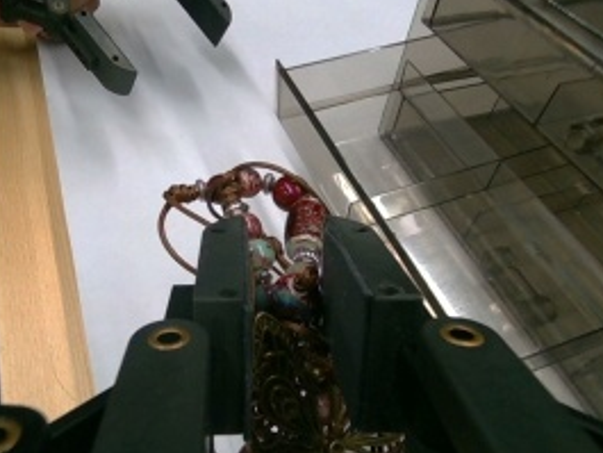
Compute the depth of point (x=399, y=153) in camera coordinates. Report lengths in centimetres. 27.4 centimetres
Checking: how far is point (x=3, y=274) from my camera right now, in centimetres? 22.4 centimetres
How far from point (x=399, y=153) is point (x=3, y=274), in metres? 0.212 metres
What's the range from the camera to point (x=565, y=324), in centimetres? 19.8 centimetres
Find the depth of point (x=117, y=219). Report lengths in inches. 9.0 inches
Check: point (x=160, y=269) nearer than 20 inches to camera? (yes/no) Yes
